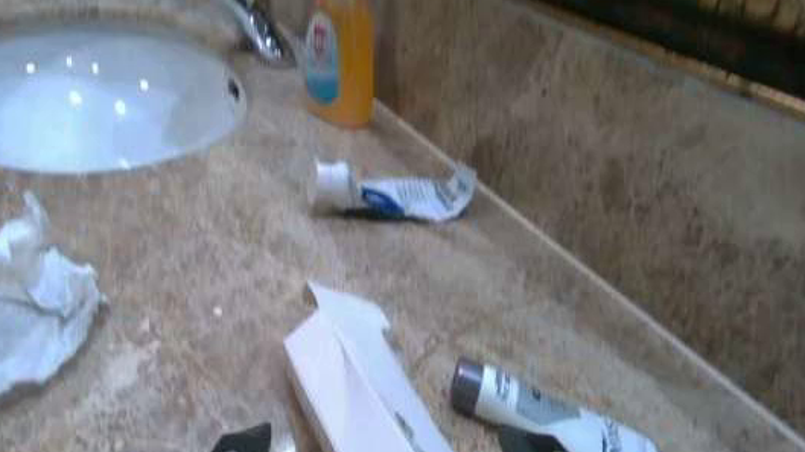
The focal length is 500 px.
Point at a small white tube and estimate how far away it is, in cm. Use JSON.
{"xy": [486, 393], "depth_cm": 26.5}
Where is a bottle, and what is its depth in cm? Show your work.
Location: (337, 66)
Opposite edges: (312, 15), (370, 15)
Apparent span = 370 - 312 = 58 px
Actual span ≈ 6.1 cm
Distance = focal length * actual span / apparent span = 500 * 6.1 / 58 = 52.6 cm
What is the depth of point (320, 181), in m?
0.396
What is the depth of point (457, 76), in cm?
47.8
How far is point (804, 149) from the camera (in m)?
0.267
